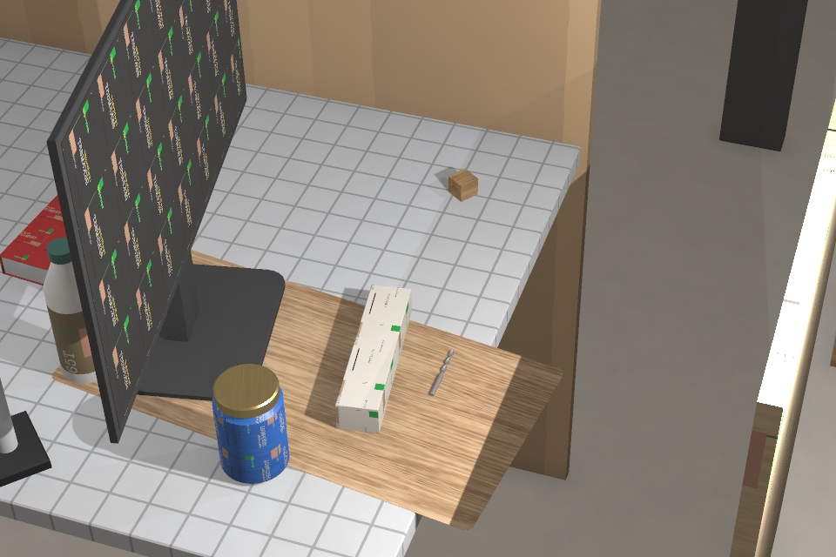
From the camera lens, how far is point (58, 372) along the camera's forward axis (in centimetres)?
179.9

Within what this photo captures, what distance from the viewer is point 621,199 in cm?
308.3

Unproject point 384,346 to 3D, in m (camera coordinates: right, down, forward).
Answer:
(-0.038, 0.076, 1.767)

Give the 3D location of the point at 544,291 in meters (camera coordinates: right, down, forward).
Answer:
(0.184, 0.020, 2.295)

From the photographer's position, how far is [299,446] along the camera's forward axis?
5.598 feet

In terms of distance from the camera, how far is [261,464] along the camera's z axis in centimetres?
164.3

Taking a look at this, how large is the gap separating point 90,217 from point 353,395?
1.378ft

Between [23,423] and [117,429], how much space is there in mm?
228

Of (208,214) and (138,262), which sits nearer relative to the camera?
(138,262)

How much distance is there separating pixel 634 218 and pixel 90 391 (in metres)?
1.508

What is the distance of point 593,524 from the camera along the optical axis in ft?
8.107

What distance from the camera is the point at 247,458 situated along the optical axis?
1.634 metres

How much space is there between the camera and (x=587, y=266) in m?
2.934

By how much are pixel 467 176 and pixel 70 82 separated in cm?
61.8

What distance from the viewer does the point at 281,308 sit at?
73.78 inches

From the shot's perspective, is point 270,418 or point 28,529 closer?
point 270,418

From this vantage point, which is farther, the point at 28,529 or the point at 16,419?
the point at 28,529
